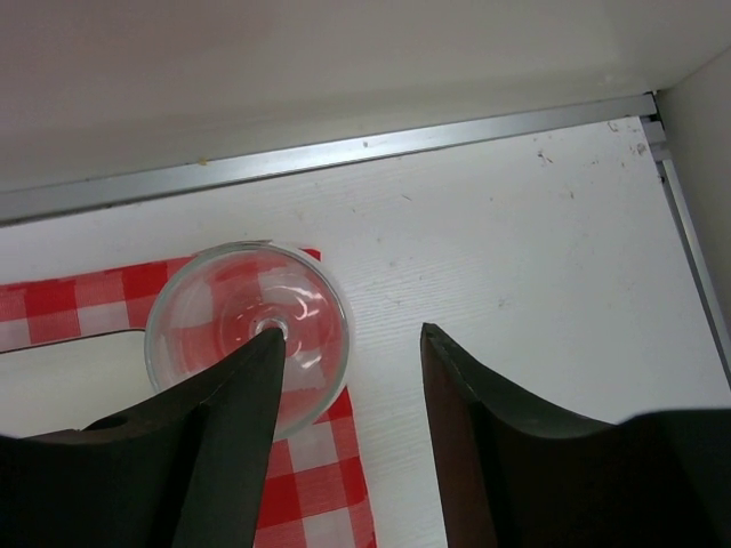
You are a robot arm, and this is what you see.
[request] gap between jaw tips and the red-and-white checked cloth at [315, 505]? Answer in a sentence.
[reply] The separation between the fingertips and the red-and-white checked cloth measures 8.3 inches.
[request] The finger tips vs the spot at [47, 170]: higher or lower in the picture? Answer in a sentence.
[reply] In the picture, the finger tips appear lower than the spot at [47, 170].
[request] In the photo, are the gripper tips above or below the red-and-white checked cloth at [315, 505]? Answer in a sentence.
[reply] The gripper tips appear above the red-and-white checked cloth at [315, 505] in the photo.
